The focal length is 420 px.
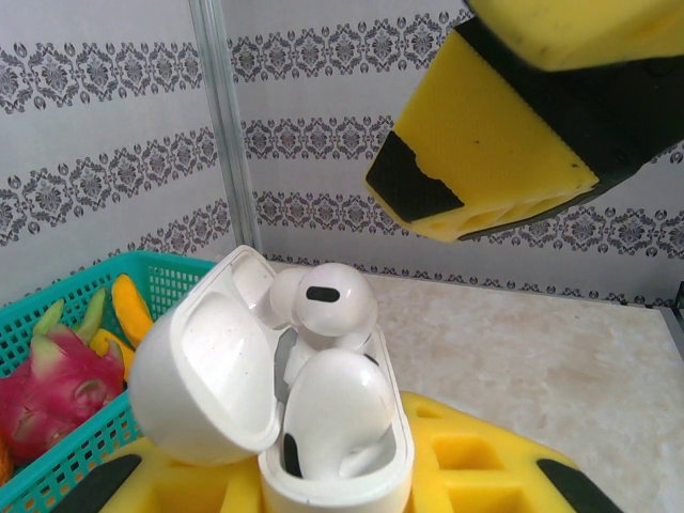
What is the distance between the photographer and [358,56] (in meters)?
0.63

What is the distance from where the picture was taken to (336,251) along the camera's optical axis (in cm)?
80.1

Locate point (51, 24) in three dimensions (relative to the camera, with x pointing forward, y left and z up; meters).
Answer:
(0.491, 0.334, 0.279)

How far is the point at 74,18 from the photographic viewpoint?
514 millimetres

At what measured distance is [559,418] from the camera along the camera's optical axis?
1.295 ft

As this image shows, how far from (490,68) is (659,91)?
0.04 metres

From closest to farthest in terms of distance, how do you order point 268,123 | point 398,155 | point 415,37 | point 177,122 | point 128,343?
point 398,155 → point 128,343 → point 415,37 → point 177,122 → point 268,123

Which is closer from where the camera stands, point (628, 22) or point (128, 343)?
point (628, 22)

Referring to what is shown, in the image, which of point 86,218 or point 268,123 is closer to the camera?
point 86,218

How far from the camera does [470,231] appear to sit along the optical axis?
4.49 inches

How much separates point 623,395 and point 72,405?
1.673 ft

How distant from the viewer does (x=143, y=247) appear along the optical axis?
25.44 inches

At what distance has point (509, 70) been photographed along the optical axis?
0.11 metres

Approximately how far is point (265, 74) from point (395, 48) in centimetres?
22.7

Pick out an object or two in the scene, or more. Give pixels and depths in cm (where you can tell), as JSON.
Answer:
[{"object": "metal post", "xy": [226, 140], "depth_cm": 76.5}, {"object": "white charging case", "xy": [204, 369]}, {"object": "raised earbud", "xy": [332, 300], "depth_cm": 8.0}, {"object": "seated earbud", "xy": [332, 410]}]

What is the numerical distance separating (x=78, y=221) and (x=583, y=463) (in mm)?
620

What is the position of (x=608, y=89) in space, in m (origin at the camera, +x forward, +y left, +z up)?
(0.113, -0.075, 0.047)

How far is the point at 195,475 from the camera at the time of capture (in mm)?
64
